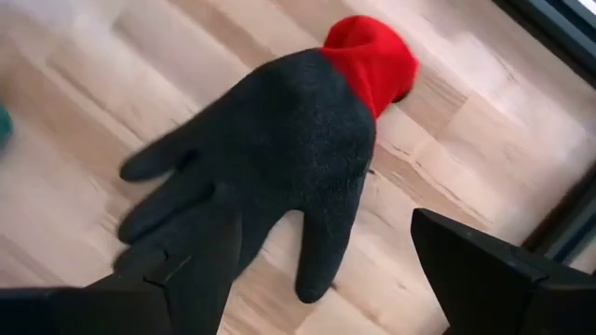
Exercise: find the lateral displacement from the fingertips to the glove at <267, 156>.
1.3 inches to the left
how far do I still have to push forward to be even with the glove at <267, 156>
3.6 inches
